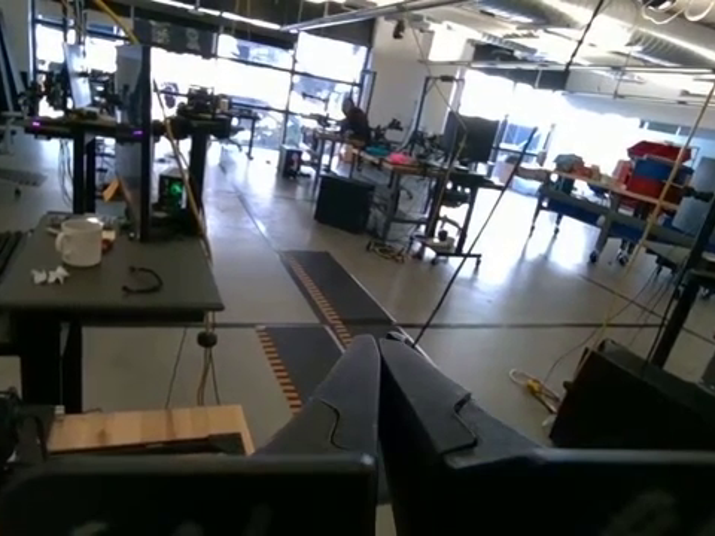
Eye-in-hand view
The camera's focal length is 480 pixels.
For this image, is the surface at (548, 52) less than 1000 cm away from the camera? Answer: Yes.
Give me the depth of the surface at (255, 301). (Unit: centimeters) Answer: Approximately 326.4 cm.
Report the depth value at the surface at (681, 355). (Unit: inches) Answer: Approximately 138.1 in.
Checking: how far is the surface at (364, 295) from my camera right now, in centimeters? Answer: Approximately 377.6 cm.
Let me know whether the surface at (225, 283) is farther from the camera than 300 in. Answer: No.
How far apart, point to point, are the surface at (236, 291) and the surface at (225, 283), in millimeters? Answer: Approximately 140 mm.
